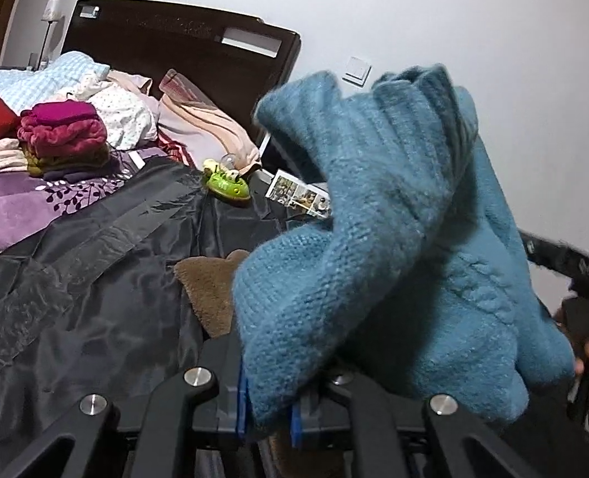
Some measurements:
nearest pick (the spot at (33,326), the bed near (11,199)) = The spot at (33,326).
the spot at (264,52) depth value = 1159 millimetres.
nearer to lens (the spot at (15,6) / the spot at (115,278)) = The spot at (115,278).
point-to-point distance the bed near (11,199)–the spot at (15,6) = 3356 millimetres.
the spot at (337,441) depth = 65 millimetres.
